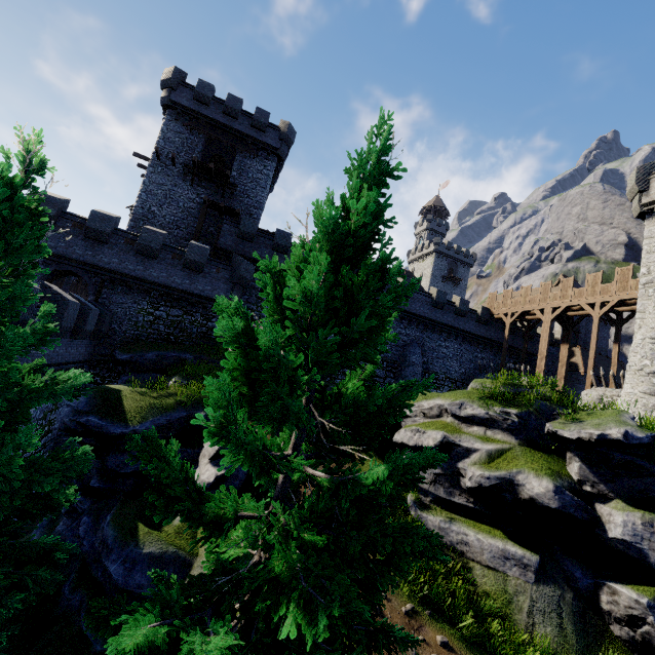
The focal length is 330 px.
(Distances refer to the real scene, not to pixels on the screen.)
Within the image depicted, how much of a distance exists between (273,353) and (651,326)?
25.5 metres

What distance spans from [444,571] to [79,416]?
14.5m

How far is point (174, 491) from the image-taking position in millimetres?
4391

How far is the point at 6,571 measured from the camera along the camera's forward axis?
17.4 feet

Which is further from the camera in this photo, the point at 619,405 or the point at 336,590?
the point at 619,405

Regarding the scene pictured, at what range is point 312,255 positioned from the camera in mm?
4289

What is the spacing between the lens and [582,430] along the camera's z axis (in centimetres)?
1109

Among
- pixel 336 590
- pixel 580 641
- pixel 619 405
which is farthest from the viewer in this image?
pixel 619 405

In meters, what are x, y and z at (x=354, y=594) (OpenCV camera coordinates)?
(0.24, 2.34, 2.88)

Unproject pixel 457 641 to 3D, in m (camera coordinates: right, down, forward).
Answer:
(3.74, 9.03, 9.46)

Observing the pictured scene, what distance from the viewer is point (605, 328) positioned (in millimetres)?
42213

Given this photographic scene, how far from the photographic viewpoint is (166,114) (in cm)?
2814

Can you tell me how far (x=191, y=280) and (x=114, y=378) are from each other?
8158 mm

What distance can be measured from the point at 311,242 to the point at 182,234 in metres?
27.3

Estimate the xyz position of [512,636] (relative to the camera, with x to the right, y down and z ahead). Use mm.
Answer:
(5775, 9609, 10235)

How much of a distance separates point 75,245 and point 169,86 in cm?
1666

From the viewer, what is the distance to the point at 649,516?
400 inches

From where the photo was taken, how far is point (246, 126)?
29.9 m

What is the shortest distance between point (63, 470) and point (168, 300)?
733 inches

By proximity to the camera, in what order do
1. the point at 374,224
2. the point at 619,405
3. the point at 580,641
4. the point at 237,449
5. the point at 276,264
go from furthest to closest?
the point at 619,405
the point at 580,641
the point at 276,264
the point at 374,224
the point at 237,449

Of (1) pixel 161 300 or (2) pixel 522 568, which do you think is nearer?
(2) pixel 522 568

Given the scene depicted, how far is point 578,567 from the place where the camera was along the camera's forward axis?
36.5ft

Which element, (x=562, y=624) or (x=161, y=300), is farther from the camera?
(x=161, y=300)
